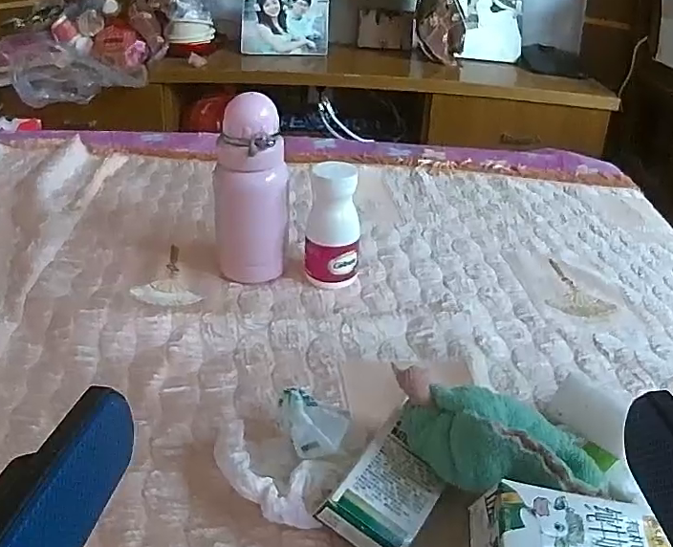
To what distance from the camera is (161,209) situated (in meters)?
0.66

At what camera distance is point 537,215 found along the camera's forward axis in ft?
2.24

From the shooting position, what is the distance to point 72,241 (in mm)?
580

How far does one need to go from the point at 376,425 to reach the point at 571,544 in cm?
17.1

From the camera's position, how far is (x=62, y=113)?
4.699 ft

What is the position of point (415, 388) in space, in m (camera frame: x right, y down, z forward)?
(0.044, 0.066, 0.329)

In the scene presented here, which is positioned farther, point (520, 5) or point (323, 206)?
point (520, 5)

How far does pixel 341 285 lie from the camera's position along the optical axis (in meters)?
0.53

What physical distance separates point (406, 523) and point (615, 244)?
47.0 cm

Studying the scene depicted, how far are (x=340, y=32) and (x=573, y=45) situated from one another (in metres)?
0.75

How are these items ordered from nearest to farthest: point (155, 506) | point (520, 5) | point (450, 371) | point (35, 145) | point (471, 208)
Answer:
point (155, 506) < point (450, 371) < point (471, 208) < point (35, 145) < point (520, 5)

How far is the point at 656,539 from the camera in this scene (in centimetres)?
25.6

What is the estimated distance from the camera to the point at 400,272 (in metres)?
0.56

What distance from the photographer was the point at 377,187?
73.0cm

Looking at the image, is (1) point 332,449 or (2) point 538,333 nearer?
(1) point 332,449

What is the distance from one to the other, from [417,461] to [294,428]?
0.07 m

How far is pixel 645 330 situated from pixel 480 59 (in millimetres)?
1381

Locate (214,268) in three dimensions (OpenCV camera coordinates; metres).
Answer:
(-0.116, -0.004, 0.555)

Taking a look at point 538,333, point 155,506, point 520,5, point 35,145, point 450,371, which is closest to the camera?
point 155,506

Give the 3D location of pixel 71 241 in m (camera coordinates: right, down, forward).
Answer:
(-0.282, -0.030, 0.580)

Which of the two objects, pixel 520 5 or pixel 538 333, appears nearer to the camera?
pixel 538 333

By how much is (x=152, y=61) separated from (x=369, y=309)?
1.24 meters

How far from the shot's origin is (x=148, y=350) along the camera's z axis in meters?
0.45
